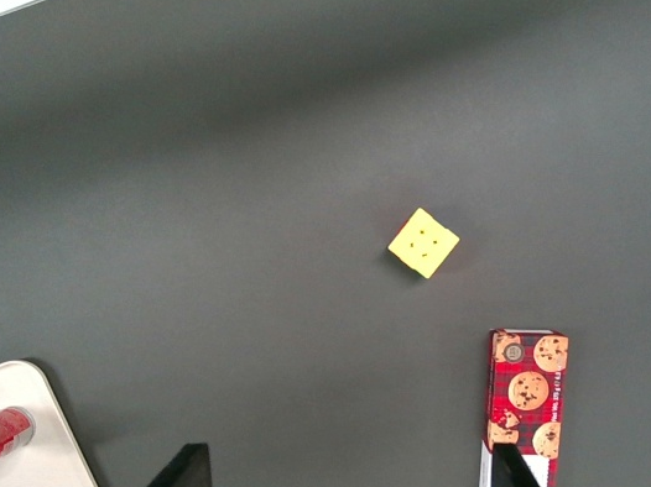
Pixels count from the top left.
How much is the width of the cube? It measures about 6 cm.
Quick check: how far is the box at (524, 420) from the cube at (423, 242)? My estimate is 25 cm.
